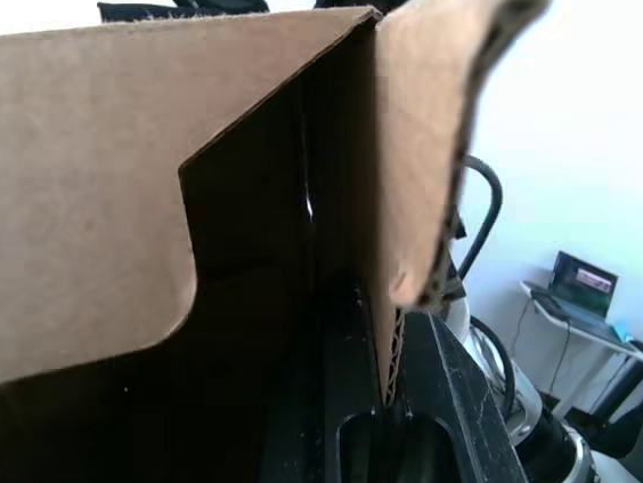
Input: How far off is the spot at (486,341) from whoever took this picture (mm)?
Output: 288 mm
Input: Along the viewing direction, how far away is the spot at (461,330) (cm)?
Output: 25.1 cm
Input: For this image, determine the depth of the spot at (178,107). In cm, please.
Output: 5.5 cm
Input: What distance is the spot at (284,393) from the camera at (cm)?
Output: 6.5 cm
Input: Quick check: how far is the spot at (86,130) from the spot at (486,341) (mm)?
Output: 281 mm
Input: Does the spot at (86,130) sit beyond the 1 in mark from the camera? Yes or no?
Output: Yes
